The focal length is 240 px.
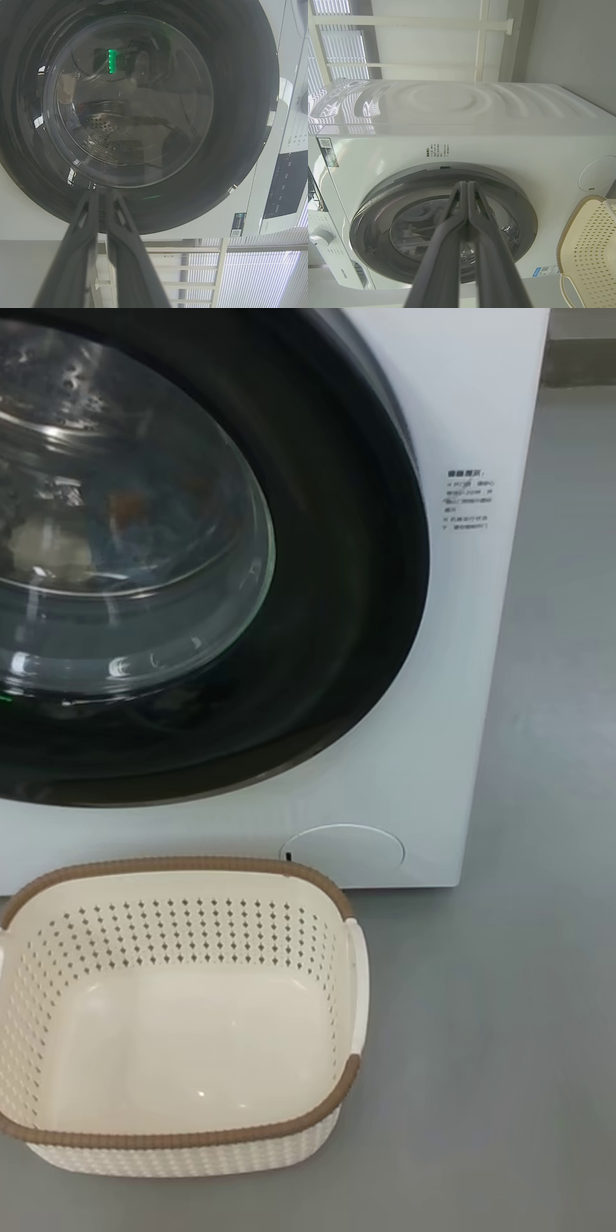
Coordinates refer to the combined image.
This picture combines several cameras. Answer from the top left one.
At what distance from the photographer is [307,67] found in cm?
42.6

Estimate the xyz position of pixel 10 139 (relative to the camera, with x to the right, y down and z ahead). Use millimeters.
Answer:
(-247, -26, 374)

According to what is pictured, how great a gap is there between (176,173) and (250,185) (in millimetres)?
151

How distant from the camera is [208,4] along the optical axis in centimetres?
35.3

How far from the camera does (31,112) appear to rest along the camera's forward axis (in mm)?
377

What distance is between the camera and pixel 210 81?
411 millimetres

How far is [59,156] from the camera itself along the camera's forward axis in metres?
0.422

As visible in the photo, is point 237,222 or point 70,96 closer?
point 70,96

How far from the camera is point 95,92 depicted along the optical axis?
40.7cm

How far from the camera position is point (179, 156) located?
1.486ft

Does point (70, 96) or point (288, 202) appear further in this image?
point (288, 202)

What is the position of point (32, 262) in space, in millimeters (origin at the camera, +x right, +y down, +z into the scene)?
(-524, 477, 923)

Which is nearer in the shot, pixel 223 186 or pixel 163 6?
pixel 163 6

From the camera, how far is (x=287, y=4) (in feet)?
1.279

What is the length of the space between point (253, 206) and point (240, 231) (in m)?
0.065

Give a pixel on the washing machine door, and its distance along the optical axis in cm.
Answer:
(2, 106), 35.6 cm

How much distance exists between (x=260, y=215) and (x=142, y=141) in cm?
29.7

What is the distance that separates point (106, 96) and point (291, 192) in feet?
1.370
